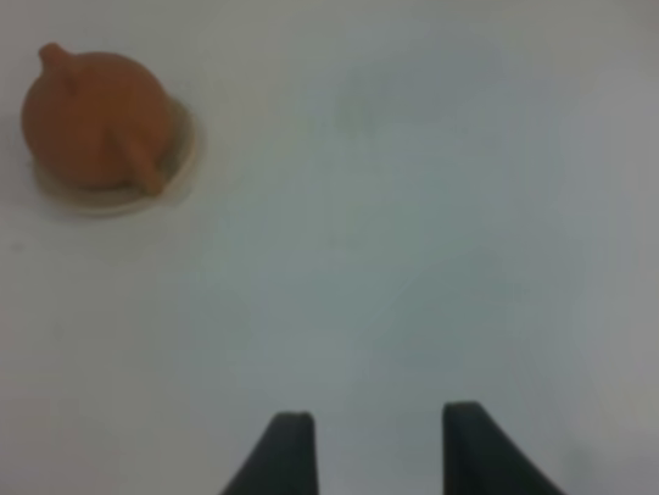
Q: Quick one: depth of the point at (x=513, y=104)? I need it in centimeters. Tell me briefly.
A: The camera is separated from the point at (x=513, y=104) by 52.4 centimeters.
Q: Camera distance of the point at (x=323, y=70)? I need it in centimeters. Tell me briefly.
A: The point at (x=323, y=70) appears at a camera distance of 55.0 centimeters.
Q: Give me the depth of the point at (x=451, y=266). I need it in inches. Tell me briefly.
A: Along the camera's viewing axis, the point at (x=451, y=266) is 17.3 inches out.
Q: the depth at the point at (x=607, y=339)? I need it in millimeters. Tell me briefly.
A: The estimated depth of the point at (x=607, y=339) from the camera is 409 millimeters.
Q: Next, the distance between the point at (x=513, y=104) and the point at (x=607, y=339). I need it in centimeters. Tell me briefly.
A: The distance from the point at (x=513, y=104) to the point at (x=607, y=339) is 19.2 centimeters.
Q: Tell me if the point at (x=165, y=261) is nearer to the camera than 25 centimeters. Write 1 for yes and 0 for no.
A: 0
